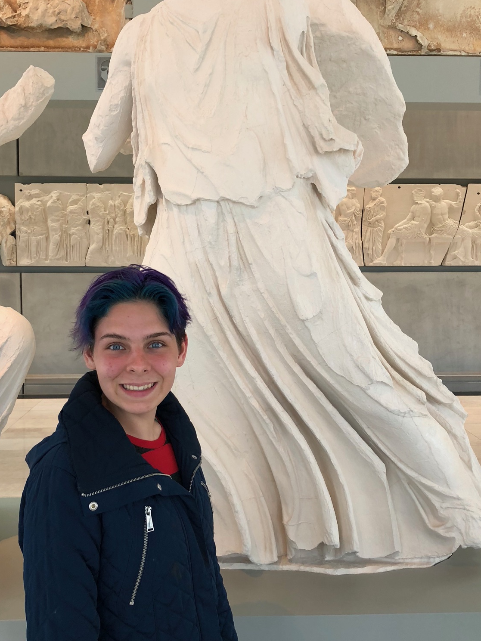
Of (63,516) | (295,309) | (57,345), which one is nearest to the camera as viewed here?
(63,516)

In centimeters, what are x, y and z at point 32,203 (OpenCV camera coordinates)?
(-223, -126, 850)

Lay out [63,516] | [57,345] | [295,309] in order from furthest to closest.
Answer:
[57,345]
[295,309]
[63,516]

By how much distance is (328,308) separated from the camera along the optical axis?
2581 millimetres

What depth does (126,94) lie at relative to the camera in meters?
2.82

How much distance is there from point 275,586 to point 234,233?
1.15 metres

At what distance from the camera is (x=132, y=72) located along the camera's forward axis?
2.75 metres

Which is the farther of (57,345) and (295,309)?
(57,345)

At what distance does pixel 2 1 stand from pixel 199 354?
5.34 m

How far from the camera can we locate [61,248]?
8.58 metres

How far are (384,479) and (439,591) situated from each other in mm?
385

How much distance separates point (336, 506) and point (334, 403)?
1.16 ft

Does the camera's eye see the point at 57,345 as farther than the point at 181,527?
Yes

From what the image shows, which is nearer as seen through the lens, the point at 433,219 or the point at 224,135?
the point at 224,135

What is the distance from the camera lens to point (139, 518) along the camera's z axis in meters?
1.44

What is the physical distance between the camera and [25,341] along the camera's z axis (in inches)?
105

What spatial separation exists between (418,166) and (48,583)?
8.39 m

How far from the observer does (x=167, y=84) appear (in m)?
2.66

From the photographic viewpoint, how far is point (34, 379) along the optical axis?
334 inches

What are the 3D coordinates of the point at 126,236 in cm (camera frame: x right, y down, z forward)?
(-124, -92, 862)

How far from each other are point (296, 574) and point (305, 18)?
1.86 meters

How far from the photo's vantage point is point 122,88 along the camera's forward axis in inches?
110

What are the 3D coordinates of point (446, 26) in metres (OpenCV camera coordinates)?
(1.84, -2.63, 7.11)
